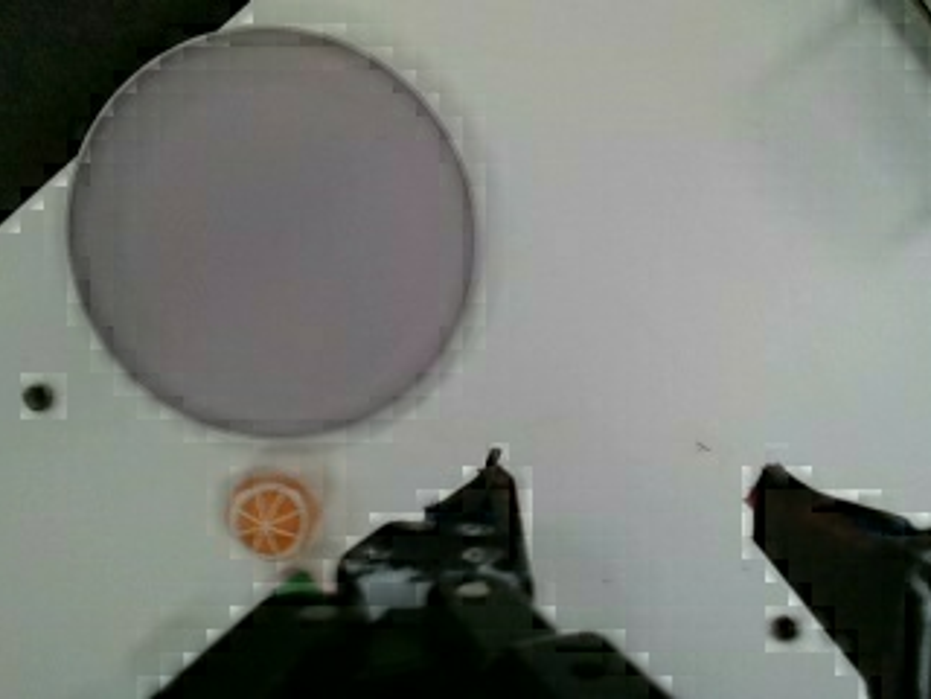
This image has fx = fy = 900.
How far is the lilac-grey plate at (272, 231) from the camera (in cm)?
53.7
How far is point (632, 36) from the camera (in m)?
0.565
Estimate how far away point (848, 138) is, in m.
0.569
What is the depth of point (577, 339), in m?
0.557
